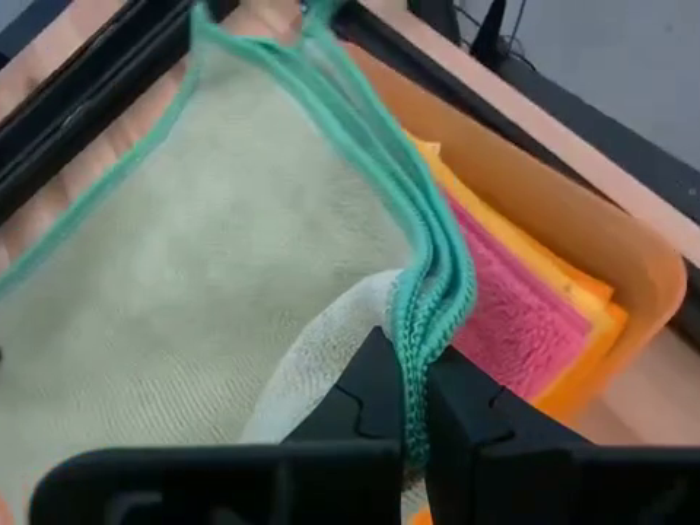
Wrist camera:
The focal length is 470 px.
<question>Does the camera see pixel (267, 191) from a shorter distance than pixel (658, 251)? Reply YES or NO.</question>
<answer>NO</answer>
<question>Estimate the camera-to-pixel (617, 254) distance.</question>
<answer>~16.2 cm</answer>
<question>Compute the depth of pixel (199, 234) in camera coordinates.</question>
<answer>~20.9 cm</answer>
